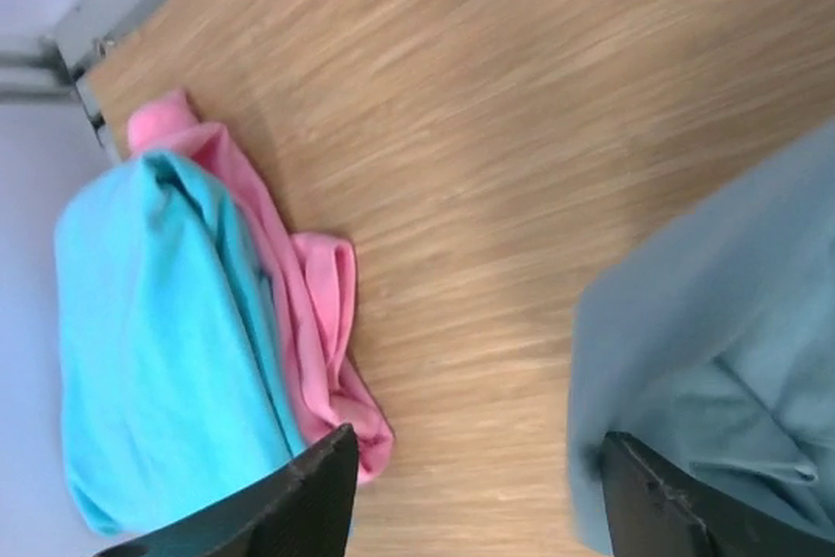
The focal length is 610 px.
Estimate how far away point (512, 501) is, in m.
0.30
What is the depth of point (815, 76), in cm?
18.3
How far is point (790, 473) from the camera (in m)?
0.20
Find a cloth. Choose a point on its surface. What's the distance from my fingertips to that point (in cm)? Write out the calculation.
Where the fingertips would meet: at (484, 441), depth: about 14.9 cm
Cloth: at (308, 266), depth: about 29.7 cm
Ahead = object depth - fingertip depth = 29.7 - 14.9 = 14.8 cm
Right of the fingertips: about -9.0 cm
Down from the fingertips: about -6.7 cm
Total distance = sqrt(ahead^2 + right^2 + down^2) = sqrt(14.8^2 + (-9.0)^2 + (-6.7)^2) = 18.6 cm
